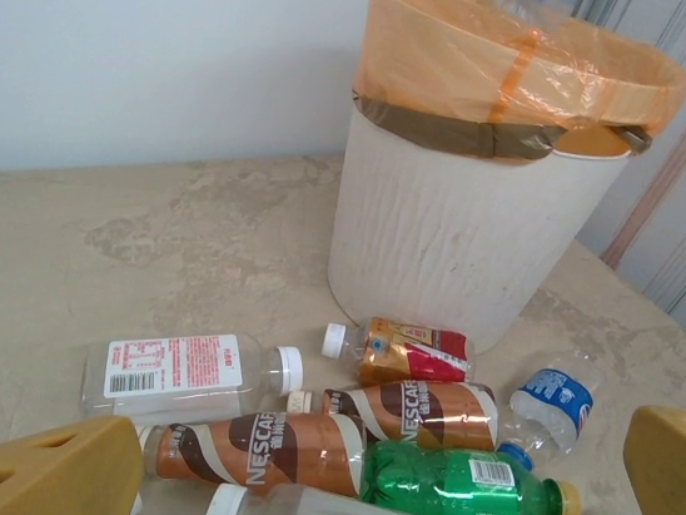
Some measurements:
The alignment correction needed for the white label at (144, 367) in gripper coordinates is 16.8cm left and 15.5cm down.
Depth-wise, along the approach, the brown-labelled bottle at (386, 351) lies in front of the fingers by 27.1cm.
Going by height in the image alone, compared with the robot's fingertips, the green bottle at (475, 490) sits lower.
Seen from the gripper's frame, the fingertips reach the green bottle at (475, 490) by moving 6.6cm right, 21.4cm down and 15.5cm forward.
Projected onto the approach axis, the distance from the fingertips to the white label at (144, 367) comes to 20.9cm.
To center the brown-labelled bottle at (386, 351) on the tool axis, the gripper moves 0.7cm right and 18.6cm down.
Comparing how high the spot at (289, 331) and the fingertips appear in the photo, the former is higher.
